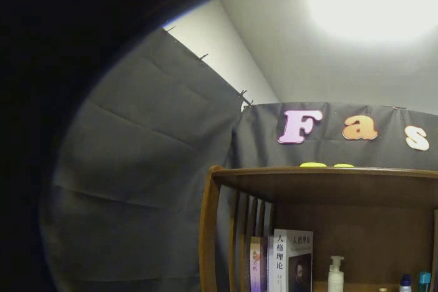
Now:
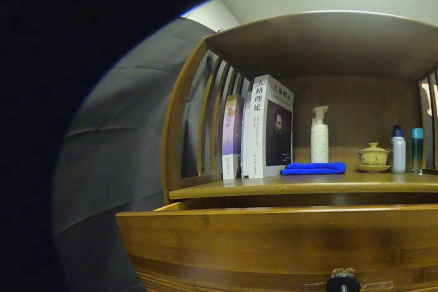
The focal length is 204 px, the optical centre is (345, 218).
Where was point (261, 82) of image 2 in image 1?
[281, 237]
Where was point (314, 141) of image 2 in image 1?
[330, 289]
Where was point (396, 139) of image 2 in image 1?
[403, 288]
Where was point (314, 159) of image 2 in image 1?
out of view
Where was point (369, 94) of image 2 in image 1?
[385, 227]
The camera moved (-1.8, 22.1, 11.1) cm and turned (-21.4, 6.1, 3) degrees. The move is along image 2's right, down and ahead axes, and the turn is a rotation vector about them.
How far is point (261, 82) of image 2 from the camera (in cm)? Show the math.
Same point in image 1: (281, 237)
Lens distortion: too large to triangulate
Depth by eye ≈ 30.4 cm
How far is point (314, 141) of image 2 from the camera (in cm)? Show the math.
Same point in image 1: (330, 289)
Lens distortion: too large to triangulate
Depth by eye ≈ 45.2 cm
